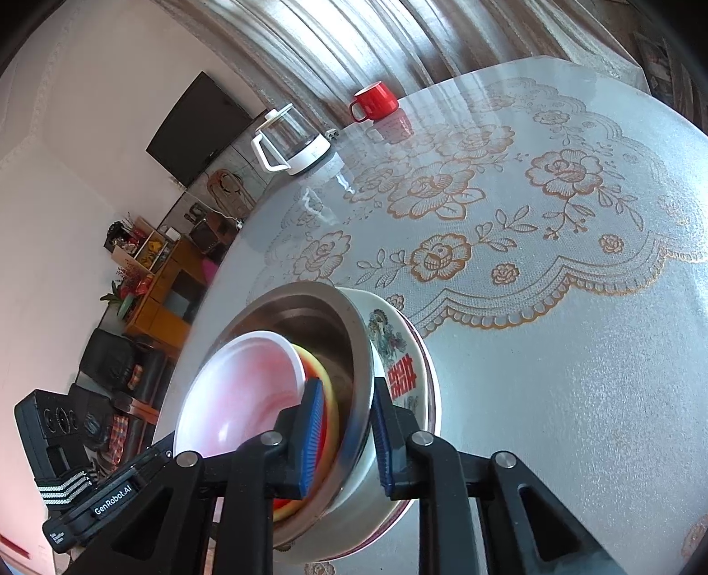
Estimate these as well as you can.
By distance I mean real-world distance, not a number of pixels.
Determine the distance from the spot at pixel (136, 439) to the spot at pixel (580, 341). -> ~272.3 cm
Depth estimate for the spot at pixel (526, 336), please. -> ~14.4 cm
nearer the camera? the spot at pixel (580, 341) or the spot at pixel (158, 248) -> The spot at pixel (580, 341)
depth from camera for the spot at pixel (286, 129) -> ~57.3 cm
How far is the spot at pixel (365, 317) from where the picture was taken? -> ~17.8 cm
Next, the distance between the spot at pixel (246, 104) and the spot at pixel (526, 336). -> ~215.6 cm
